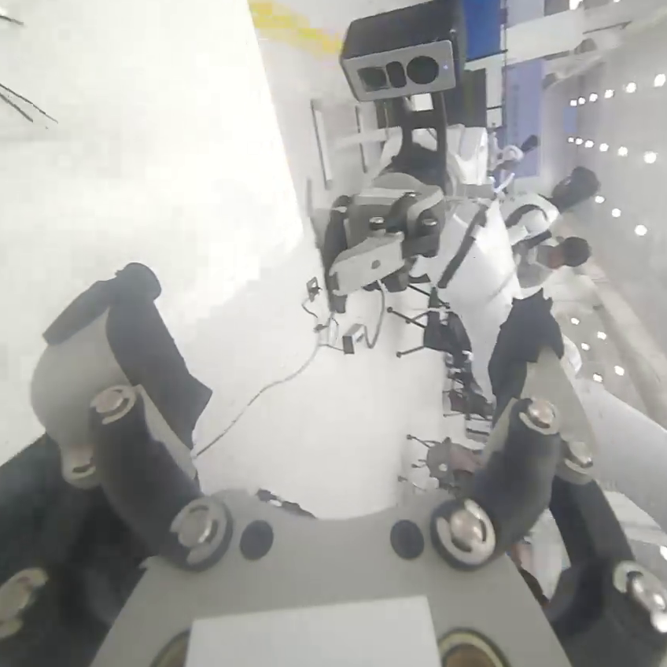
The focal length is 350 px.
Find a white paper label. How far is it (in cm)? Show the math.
Pixel: (314, 653)
Edges: (186, 652), (437, 652)
Size in pixels = 437 - 186 = 251 px
Physical size ≈ 3.3 cm
Distance from the camera = focal length × physical size / size in pixels = 350 × 3.3 / 251 = 4.6 cm
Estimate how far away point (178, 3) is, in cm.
38.8
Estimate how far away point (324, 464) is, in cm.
213.6
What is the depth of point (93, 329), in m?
0.079
